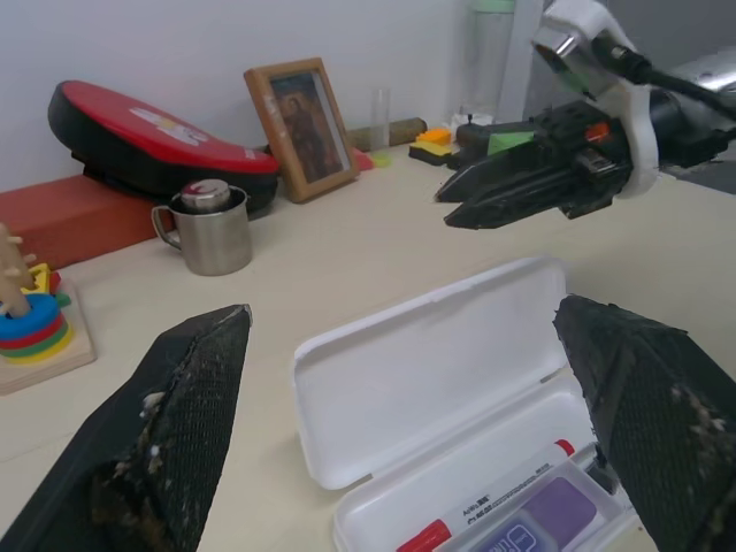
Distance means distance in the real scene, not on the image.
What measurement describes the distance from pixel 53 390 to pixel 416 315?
0.32 metres

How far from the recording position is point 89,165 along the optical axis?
52.6cm

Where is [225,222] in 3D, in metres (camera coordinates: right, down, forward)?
(-0.159, -0.059, 0.505)

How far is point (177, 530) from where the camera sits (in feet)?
0.21

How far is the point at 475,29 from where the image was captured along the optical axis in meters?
0.94

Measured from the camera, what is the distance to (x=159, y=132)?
0.55 m

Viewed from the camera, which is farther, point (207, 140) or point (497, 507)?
point (207, 140)

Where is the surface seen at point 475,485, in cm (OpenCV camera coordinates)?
(6.9, 13.7, 29.5)

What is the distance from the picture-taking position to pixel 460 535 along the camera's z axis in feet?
0.87

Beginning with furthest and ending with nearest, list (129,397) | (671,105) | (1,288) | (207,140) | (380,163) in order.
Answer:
(380,163) > (207,140) > (1,288) > (671,105) > (129,397)

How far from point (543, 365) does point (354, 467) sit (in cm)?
17.3

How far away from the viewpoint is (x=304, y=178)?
71.0cm

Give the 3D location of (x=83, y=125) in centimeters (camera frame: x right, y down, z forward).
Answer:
(-31.3, -16.4, 49.2)

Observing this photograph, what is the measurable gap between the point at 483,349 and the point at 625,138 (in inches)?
6.19

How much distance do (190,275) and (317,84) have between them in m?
0.40

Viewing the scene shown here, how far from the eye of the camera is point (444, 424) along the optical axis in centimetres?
31.6

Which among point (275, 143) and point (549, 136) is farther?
point (275, 143)

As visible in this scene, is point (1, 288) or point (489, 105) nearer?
point (1, 288)

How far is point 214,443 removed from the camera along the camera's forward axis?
0.08 m

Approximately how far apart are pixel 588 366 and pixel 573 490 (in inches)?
9.76

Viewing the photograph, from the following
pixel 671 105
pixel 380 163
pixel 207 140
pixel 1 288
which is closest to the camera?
pixel 671 105

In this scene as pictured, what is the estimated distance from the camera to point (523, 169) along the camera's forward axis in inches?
12.26

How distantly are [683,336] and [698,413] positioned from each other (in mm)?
18
